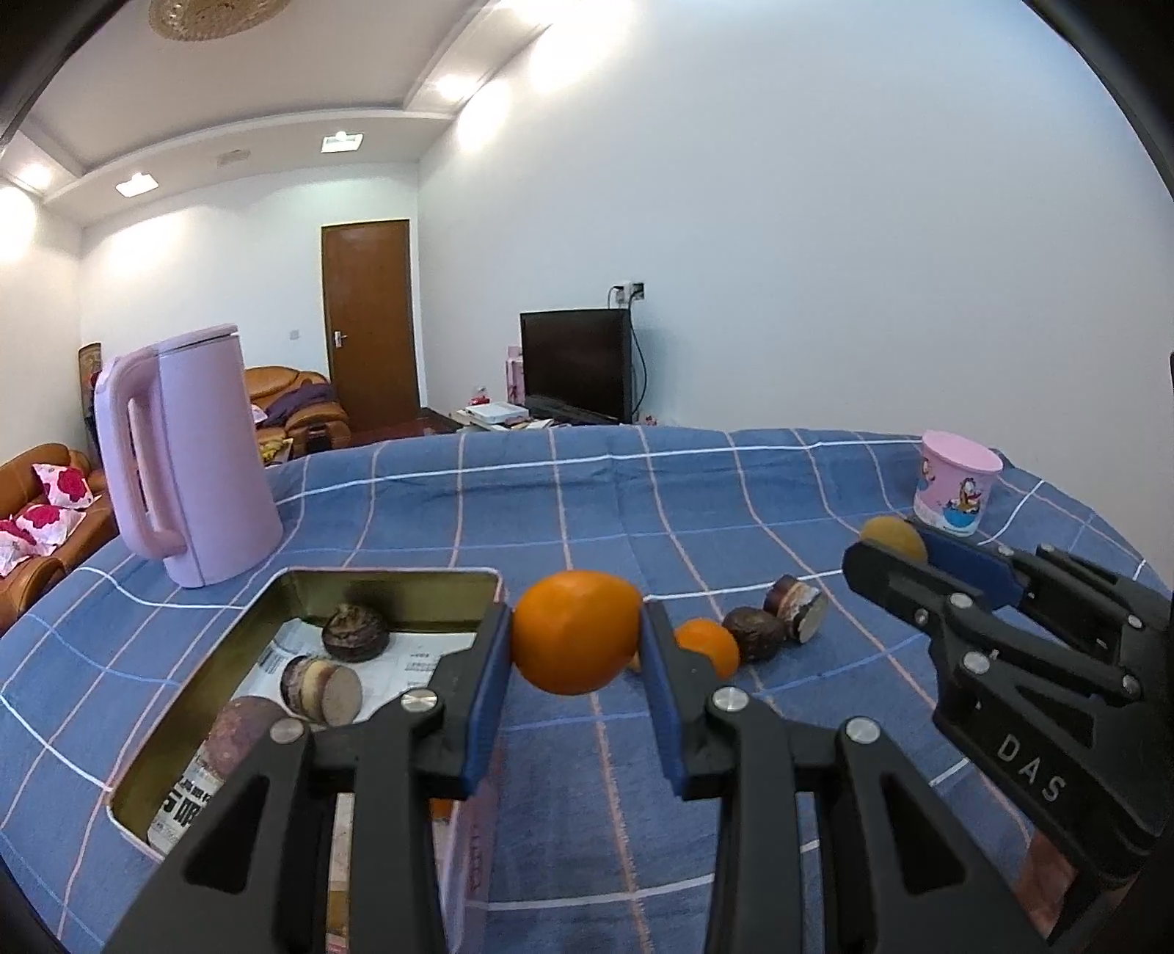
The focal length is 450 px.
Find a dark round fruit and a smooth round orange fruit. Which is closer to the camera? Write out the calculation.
Dark round fruit: at (760, 634), depth ≈ 21.8 cm
Smooth round orange fruit: at (577, 624), depth ≈ 10.7 cm
Depths: 10.7 < 21.8
Closer: smooth round orange fruit
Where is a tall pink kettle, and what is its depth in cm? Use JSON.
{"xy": [193, 442], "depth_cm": 26.2}
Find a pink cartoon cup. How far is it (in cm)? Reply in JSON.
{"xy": [960, 472], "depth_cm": 31.6}
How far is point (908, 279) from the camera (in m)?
0.80
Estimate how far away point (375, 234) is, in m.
3.40
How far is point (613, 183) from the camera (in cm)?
152.9
